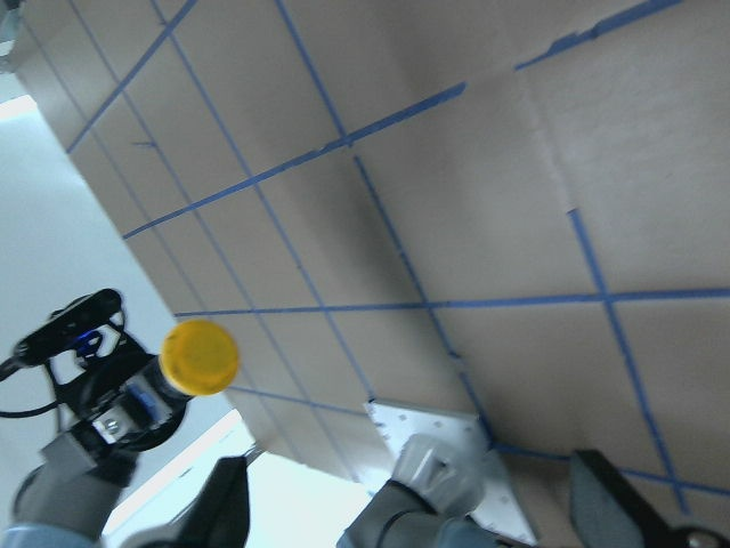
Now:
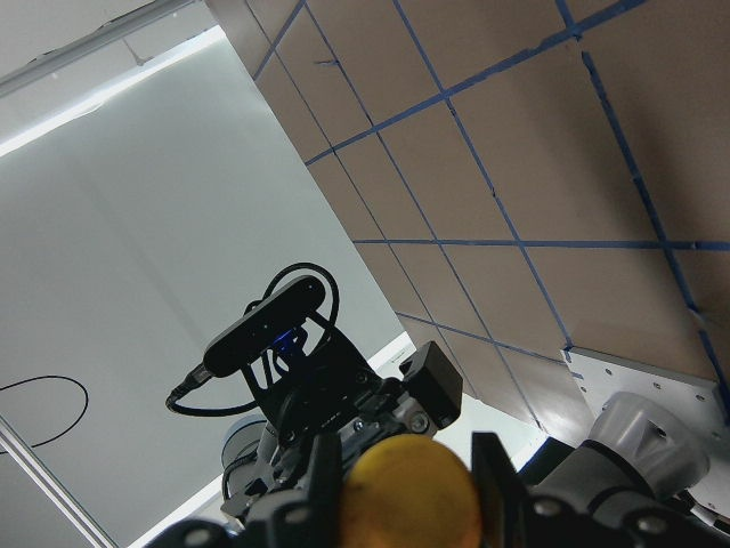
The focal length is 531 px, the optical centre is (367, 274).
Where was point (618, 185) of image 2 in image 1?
[391, 258]
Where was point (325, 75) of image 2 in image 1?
[143, 156]
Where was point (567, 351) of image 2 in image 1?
[370, 403]
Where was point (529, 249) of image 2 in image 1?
[332, 314]
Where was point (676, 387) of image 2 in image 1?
[451, 423]
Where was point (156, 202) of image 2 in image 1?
out of view
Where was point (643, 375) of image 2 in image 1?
[427, 416]
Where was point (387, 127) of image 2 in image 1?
[203, 205]
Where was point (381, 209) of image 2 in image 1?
[201, 282]
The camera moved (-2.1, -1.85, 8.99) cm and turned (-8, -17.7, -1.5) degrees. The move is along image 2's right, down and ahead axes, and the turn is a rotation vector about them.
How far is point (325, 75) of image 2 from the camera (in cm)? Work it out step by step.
Match in image 1: (143, 156)
Lens distortion: small
With the camera's turn undone = (143, 156) rotated by (8, 17.7, 1.5) degrees = (318, 83)
Shift in y = 83 − 75 = 8 px, too small to triangulate
Depth by eye ≈ 97.4 cm
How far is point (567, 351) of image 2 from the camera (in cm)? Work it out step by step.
Match in image 1: (370, 403)
Lens distortion: small
With the camera's turn undone = (370, 403) rotated by (8, 17.7, 1.5) degrees = (535, 333)
Shift in x = 535 − 567 = -32 px
Pixels from centre = 535 − 367 = 168 px
Depth = (focal length × move right − pixels from centre × move ahead) ÷ shift = (531 × (-2.1) − 168 × 8.99) ÷ (-32) = (-1115.1 − 1510.32) ÷ (-32) = -2625.42 ÷ (-32) = 82.0 cm
